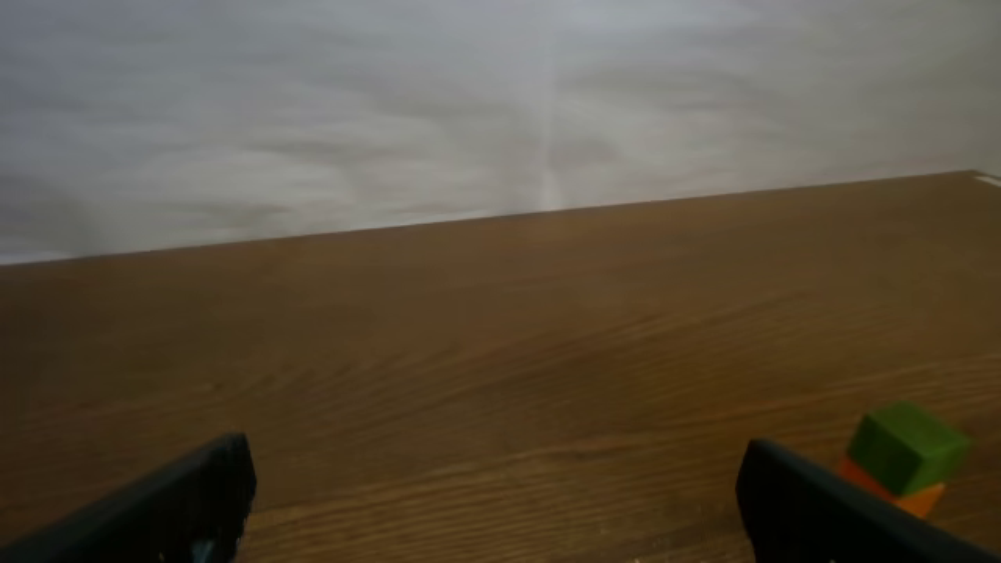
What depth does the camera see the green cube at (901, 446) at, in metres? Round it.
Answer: 0.22 m
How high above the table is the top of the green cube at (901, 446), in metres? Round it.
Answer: 0.10 m
